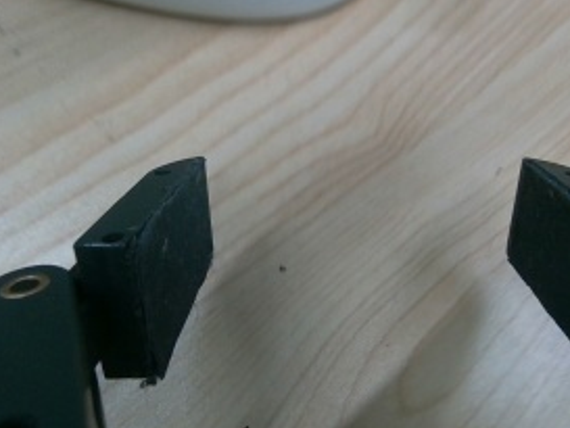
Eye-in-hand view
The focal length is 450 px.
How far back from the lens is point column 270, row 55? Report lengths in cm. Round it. Somewhere near 14 cm.
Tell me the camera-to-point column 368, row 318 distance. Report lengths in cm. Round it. Around 11 cm.
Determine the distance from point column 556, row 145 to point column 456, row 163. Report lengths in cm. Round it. Roughly 3 cm in a straight line.
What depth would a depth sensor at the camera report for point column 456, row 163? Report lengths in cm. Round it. The depth is 12 cm.
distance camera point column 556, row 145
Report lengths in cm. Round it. 13 cm from the camera.
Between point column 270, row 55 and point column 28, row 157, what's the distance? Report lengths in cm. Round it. Approximately 7 cm.
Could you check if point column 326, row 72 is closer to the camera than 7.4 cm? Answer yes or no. no
